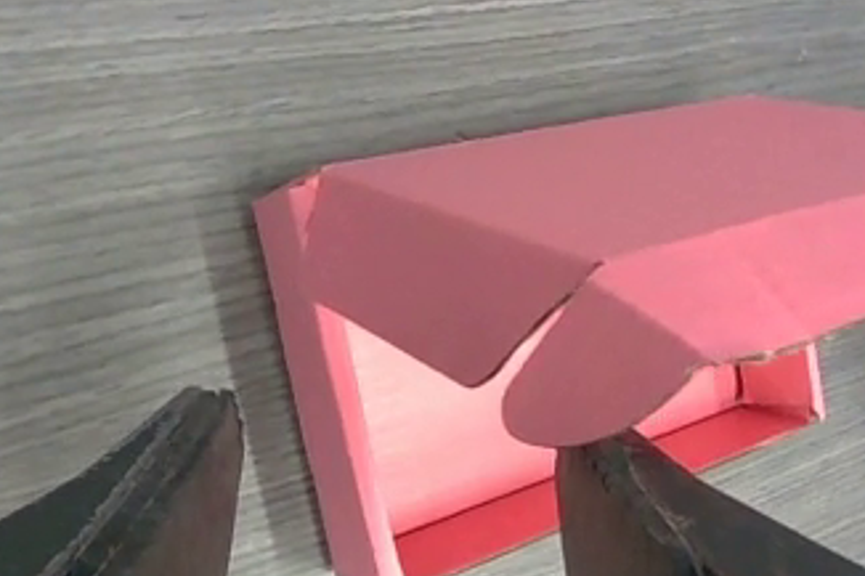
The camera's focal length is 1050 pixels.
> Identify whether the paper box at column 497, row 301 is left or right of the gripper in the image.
right
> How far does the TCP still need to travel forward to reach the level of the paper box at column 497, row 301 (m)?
around 0.012m
